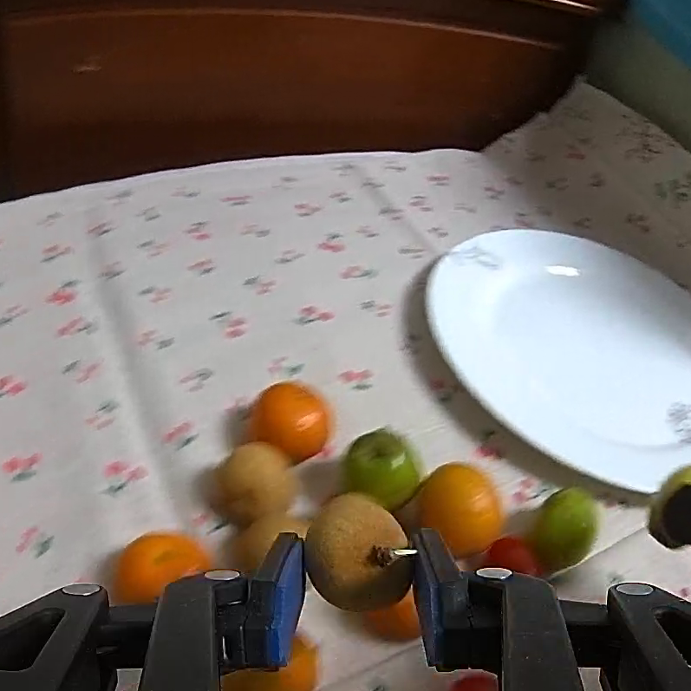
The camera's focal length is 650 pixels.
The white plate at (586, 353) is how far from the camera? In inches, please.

13.3 in.

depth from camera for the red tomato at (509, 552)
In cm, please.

22.8 cm.

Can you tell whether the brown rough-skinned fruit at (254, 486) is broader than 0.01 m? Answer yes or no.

Yes.

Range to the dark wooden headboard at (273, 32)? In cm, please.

38.6 cm.

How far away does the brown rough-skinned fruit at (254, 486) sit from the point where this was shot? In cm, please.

22.2 cm.

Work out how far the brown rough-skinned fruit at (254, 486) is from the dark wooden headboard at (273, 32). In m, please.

0.320 m.

